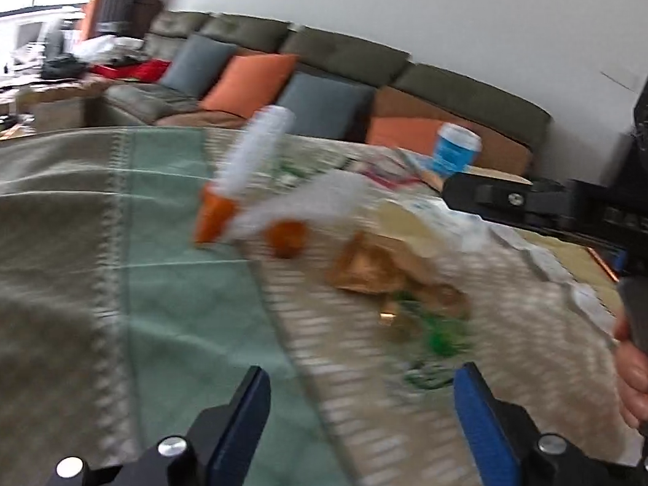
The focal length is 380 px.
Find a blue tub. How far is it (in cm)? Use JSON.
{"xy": [456, 150], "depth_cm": 48.9}
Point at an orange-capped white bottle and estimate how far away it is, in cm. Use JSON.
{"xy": [247, 174], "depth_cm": 23.3}
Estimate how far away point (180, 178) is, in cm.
27.8
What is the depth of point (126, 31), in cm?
229.2
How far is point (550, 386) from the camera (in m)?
0.220
